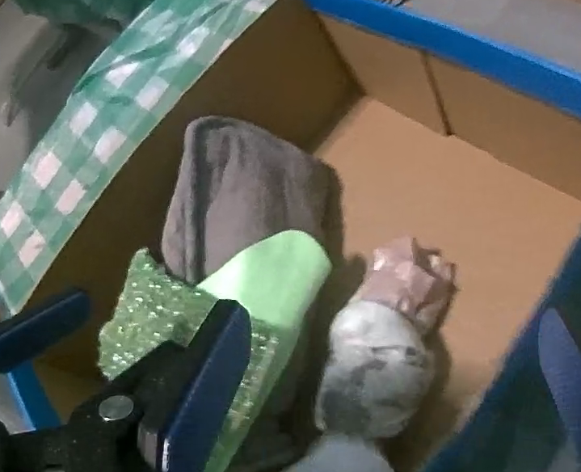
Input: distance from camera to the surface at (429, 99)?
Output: About 28.9 centimeters.
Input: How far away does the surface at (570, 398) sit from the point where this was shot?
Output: It's about 8.7 centimeters away.
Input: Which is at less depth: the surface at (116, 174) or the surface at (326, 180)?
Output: The surface at (116, 174) sits closer.
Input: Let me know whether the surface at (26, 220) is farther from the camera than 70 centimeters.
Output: No
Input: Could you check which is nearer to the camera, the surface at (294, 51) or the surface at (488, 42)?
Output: Going with the surface at (488, 42).
